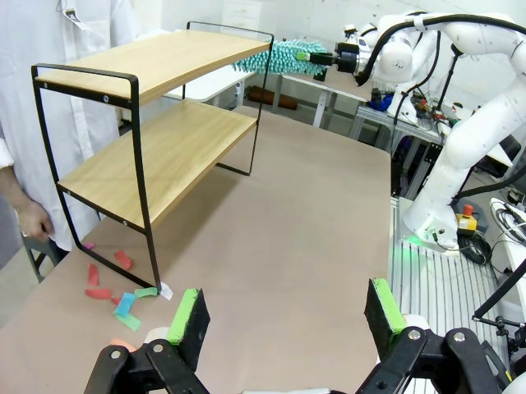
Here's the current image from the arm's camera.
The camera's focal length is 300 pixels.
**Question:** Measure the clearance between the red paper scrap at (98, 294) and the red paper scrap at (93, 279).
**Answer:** Around 1.3 centimetres.

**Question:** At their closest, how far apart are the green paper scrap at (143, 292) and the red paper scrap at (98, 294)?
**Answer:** Around 4.2 centimetres.

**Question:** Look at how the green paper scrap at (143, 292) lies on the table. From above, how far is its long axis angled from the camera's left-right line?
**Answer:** Around 21°.

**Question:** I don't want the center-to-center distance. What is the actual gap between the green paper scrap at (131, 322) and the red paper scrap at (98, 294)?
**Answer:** Around 3.7 centimetres.

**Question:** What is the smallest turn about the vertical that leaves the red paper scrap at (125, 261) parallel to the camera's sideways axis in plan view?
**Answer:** Around 36°.

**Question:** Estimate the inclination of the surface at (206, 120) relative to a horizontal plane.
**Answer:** Around 0°.

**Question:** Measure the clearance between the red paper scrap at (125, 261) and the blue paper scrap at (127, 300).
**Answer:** Around 5.5 centimetres.

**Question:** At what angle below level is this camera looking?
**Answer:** Around 39°.

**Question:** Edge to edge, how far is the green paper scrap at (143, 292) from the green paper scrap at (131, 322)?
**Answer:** Around 3.8 centimetres.

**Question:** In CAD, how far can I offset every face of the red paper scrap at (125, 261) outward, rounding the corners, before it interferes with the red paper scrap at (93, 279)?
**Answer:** Around 4.4 centimetres.

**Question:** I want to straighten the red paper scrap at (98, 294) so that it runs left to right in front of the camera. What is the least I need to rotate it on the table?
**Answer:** Around 11°.

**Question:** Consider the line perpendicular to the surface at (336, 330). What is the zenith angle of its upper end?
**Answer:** Around 0°.

